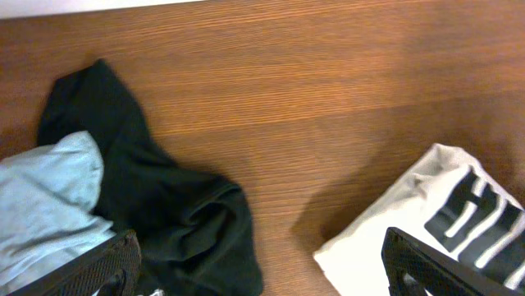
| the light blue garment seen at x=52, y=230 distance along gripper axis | 10.9 cm |
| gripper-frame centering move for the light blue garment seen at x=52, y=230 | 18.9 cm to the left, then 9.8 cm down |
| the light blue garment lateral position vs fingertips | 18.9 cm to the left |
